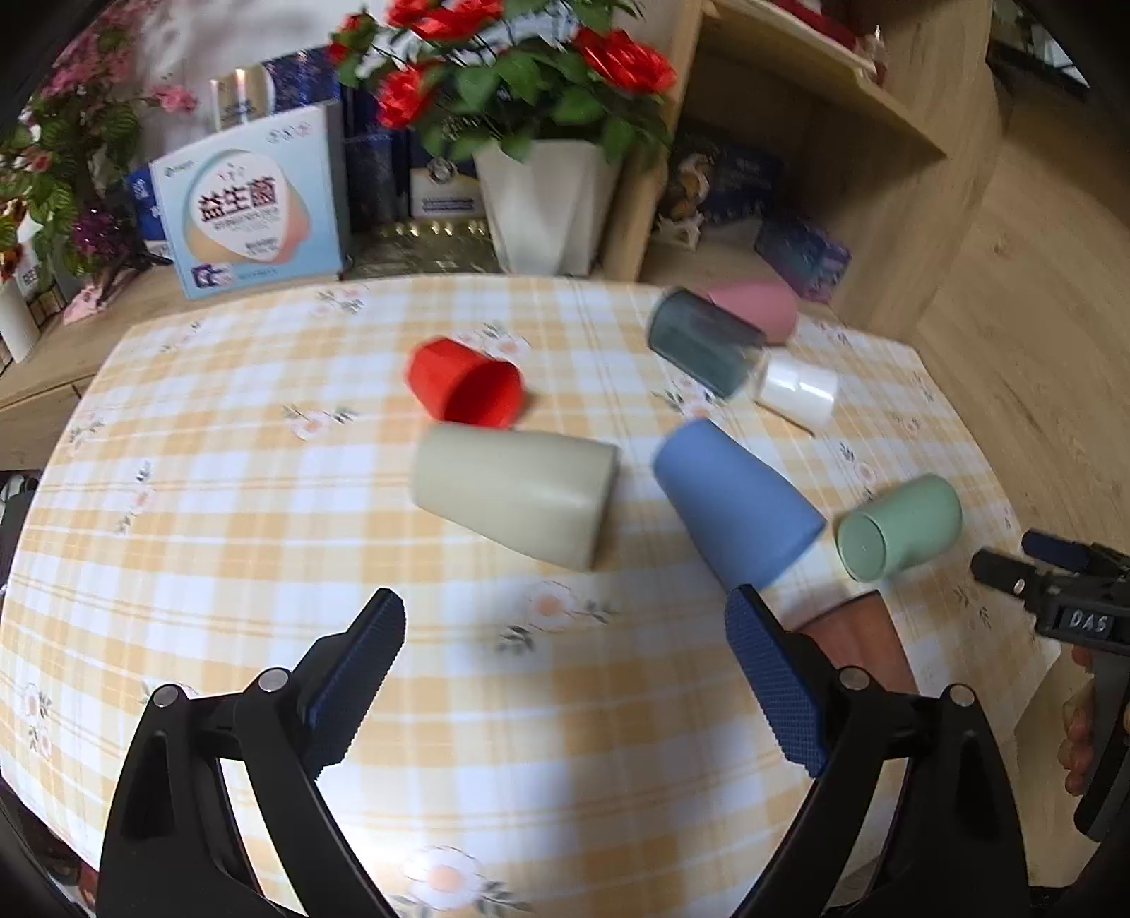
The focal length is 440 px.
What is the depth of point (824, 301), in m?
0.617
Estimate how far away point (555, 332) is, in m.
0.391
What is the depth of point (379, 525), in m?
0.249
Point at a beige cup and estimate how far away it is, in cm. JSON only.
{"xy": [531, 492], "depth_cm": 20.7}
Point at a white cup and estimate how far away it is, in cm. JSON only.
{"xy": [798, 390], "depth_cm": 32.9}
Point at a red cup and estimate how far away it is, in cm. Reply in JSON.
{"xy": [484, 400], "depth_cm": 30.4}
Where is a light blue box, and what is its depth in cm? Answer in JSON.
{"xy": [253, 199], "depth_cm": 35.7}
